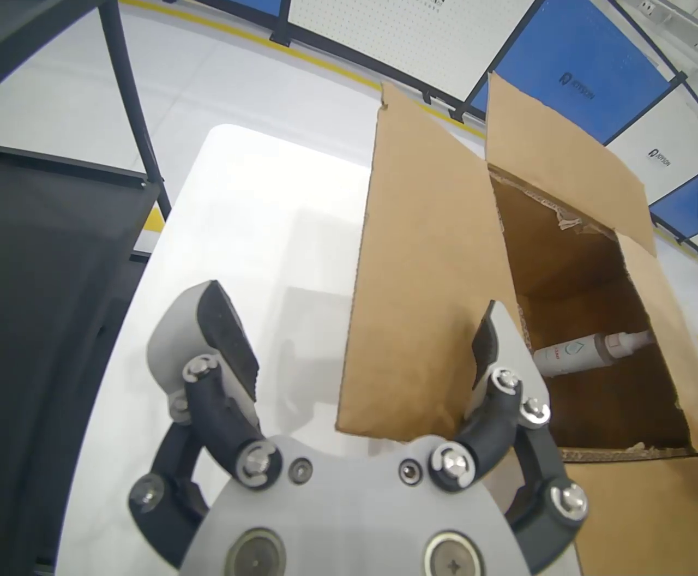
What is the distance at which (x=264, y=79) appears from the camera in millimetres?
1498

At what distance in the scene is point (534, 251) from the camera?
0.317 meters

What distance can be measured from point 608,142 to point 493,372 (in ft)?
11.122

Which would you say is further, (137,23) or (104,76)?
(137,23)

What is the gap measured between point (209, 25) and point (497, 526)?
2520mm

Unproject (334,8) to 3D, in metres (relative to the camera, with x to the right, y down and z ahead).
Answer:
(-0.147, -1.823, 1.584)

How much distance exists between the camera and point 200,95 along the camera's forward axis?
1263 mm

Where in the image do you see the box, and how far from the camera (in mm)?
(431, 245), 144 mm

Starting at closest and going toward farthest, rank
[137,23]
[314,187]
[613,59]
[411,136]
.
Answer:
1. [411,136]
2. [314,187]
3. [137,23]
4. [613,59]

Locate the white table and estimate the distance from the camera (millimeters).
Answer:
(240, 219), 301 millimeters

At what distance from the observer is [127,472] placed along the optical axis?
17.6 cm

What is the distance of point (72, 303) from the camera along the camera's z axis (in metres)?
0.394

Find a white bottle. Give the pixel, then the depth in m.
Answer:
[582,351], 0.286 m

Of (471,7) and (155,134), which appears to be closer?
(155,134)

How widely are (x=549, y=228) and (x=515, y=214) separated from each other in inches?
2.11

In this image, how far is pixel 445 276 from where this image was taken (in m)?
0.142

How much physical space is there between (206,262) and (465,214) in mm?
247

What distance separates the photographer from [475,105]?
6.795 feet

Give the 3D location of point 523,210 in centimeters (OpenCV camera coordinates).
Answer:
(17.1, -8.0, 26.3)

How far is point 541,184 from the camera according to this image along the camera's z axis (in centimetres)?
24.8
